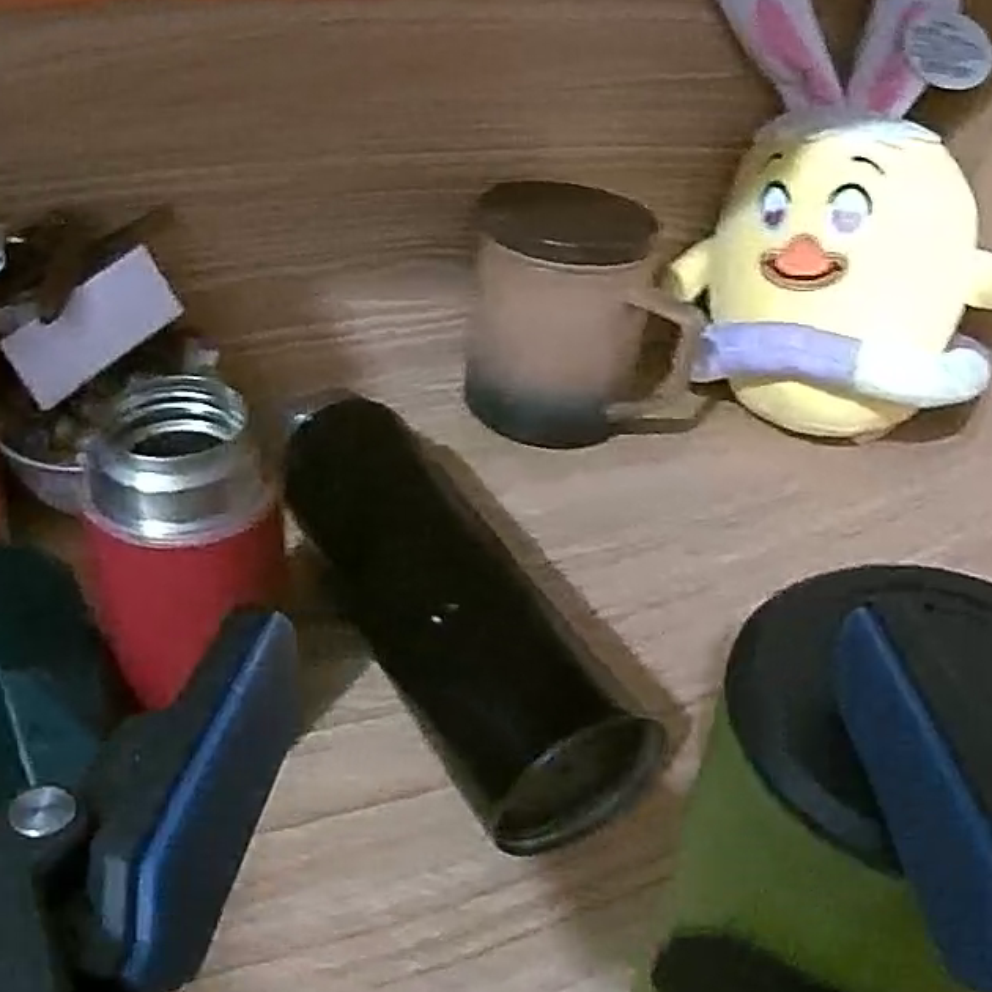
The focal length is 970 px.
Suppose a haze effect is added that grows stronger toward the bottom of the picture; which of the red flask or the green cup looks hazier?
the green cup
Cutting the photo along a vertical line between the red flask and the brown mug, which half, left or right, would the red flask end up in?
left
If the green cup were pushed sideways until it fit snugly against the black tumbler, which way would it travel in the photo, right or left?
left
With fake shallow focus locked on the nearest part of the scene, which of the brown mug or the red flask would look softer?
the brown mug
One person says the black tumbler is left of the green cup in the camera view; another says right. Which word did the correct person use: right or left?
left
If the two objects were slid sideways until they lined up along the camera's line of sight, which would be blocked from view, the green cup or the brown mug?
the brown mug
